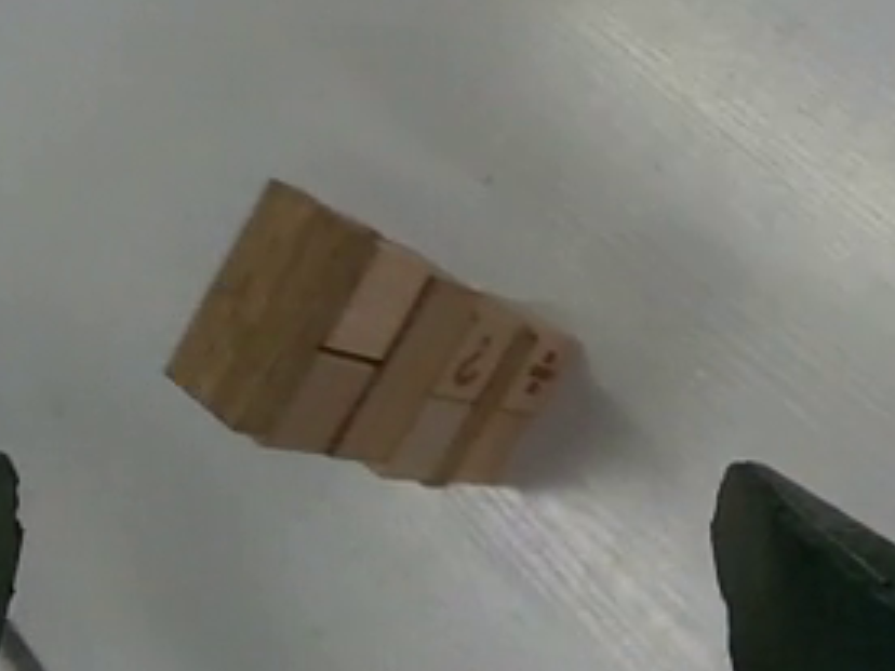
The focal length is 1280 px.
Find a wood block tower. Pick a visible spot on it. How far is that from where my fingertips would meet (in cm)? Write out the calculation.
Where the fingertips would meet: pixel (363, 484), depth ~ 14.9 cm
Wood block tower: pixel (329, 341), depth ~ 32.9 cm
Forward = object depth - fingertip depth = 32.9 - 14.9 = 18.0 cm
Right of the fingertips ~ -1.5 cm
Down from the fingertips ~ -1.4 cm
Straight-line distance = sqrt(forward**2 + right**2 + down**2) = sqrt(18.0**2 + (-1.5)**2 + (-1.4)**2) = 18.1 cm
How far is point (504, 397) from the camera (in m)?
0.41
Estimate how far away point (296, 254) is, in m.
0.32
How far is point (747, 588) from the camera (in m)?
0.13
